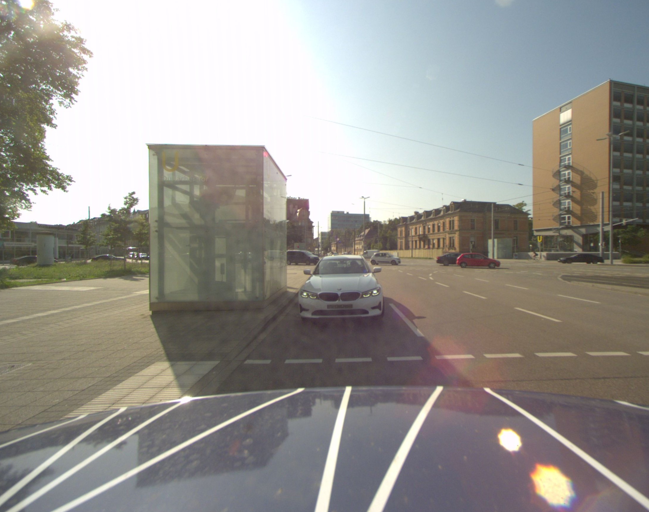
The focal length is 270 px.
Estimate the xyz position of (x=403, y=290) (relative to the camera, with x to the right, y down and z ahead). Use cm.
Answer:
(330, 144, 1091)

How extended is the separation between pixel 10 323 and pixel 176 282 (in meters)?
3.97

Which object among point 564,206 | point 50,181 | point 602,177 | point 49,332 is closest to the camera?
point 49,332

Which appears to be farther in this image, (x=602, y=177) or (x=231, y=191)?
(x=602, y=177)

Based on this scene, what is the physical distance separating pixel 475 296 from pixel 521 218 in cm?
7022

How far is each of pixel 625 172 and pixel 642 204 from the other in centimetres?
879

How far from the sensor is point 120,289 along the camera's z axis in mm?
12651

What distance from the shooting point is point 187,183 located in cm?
693

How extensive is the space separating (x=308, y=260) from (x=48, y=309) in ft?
84.7

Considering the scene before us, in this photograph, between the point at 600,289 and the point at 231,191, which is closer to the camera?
the point at 231,191

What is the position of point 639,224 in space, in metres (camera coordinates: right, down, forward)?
(71.28, -7.10, 54.38)

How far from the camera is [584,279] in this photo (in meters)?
14.4

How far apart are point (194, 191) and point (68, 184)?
25.1 m

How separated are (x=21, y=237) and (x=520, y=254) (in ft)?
319

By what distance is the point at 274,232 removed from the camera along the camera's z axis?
28.6 feet

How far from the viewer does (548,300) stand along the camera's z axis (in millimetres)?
8128

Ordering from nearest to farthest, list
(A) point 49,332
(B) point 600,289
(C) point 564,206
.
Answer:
(A) point 49,332 < (B) point 600,289 < (C) point 564,206

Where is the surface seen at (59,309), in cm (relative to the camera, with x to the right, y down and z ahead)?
(-770, 156, 868)

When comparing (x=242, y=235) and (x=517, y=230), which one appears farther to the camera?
(x=517, y=230)

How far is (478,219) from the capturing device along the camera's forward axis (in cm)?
6085

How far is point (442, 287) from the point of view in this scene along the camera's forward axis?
449 inches

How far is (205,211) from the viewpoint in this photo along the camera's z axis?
699 cm

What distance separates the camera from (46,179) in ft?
75.3
